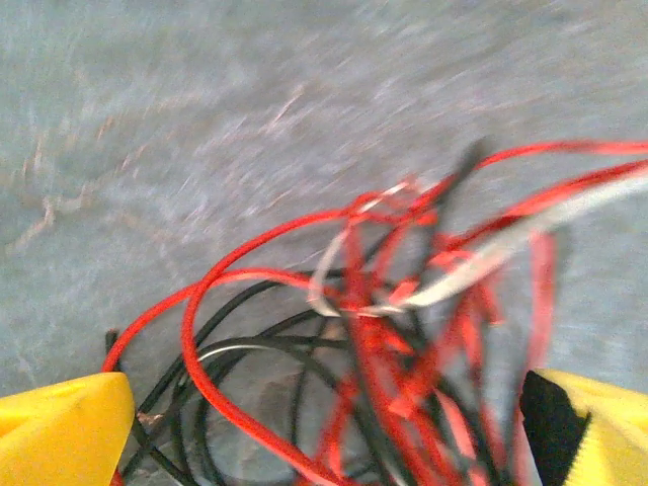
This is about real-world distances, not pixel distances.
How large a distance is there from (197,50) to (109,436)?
14.4 cm

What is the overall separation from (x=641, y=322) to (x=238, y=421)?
216mm

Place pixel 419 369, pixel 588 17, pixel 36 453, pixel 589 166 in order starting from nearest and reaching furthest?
pixel 36 453, pixel 419 369, pixel 589 166, pixel 588 17

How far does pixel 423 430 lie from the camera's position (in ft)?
0.492

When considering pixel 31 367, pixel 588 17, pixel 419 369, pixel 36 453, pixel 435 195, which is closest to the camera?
pixel 36 453

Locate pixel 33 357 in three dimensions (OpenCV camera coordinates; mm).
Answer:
(-87, 35, 120)

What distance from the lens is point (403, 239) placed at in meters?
0.174

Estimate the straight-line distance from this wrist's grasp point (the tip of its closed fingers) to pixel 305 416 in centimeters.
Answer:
5.6

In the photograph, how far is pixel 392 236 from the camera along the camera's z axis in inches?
6.73

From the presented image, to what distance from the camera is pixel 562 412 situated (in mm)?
78

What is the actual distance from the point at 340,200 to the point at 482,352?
91mm

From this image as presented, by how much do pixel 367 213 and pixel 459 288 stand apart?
0.171 ft

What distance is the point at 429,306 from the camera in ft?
0.558

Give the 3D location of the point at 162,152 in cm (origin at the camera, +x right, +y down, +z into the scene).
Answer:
(-5.9, -3.4, 14.8)

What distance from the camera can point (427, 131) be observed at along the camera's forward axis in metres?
0.194

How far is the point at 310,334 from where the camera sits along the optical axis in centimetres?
15.0

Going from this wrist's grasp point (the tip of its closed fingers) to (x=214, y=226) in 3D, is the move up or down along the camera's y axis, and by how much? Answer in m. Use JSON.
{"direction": "up", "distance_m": 0.041}

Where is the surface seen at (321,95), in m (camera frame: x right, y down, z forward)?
(0.001, -0.066, 0.178)

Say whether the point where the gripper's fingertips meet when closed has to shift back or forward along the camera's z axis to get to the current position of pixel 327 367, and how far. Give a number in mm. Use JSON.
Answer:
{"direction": "forward", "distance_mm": 55}

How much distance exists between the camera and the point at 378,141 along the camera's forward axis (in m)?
0.183

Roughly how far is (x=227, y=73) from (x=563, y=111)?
0.195 meters

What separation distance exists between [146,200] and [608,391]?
5.61 inches

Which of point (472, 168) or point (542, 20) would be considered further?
point (542, 20)

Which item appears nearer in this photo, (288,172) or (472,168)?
(288,172)

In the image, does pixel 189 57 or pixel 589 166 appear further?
pixel 589 166

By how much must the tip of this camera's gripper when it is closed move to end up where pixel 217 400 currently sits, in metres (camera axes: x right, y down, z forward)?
(-0.034, 0.016, 0.034)

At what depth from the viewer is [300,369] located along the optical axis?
0.476 feet
